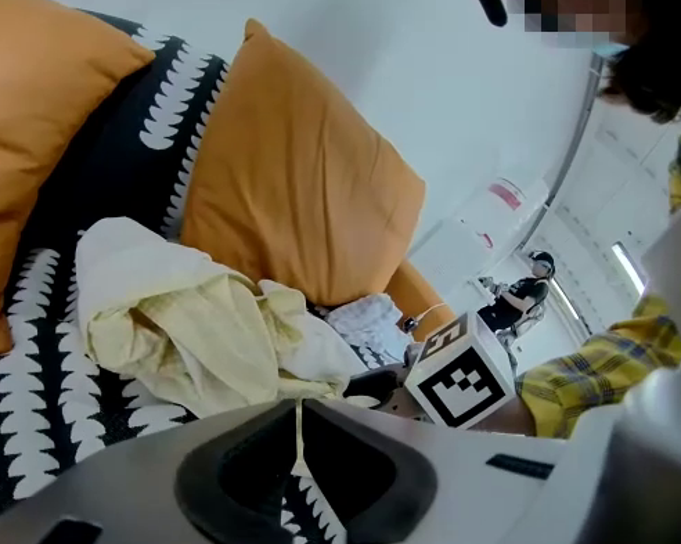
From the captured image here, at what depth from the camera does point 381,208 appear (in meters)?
0.362

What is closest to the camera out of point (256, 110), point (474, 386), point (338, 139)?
point (474, 386)

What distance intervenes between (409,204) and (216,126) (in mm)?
381

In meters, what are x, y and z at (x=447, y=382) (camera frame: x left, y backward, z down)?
(-0.092, -0.155, 0.088)

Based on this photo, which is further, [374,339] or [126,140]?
[374,339]

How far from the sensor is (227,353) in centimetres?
13.1

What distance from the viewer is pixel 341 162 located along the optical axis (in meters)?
0.266

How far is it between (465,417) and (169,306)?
253 mm

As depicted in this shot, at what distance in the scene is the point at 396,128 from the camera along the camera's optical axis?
1.679 feet

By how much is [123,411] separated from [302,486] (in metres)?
0.179

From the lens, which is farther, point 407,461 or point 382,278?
point 382,278

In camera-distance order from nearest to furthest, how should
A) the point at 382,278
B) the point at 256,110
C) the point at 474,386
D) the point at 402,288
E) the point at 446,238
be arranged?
1. the point at 474,386
2. the point at 256,110
3. the point at 382,278
4. the point at 402,288
5. the point at 446,238

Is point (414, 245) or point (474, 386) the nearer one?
point (474, 386)

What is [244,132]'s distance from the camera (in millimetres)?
182

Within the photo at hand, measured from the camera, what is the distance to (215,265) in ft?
0.536

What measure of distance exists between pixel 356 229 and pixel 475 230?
0.945 metres

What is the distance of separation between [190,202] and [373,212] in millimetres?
266

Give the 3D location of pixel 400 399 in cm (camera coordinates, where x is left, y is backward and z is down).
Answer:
(-6.3, -18.3, 12.1)

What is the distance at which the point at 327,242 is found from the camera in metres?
0.296

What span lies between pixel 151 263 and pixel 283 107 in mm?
206

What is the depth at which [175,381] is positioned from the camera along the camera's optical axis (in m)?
0.110

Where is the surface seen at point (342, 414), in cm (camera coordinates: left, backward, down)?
(-0.3, -7.7, 6.0)

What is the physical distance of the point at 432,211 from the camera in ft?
3.108
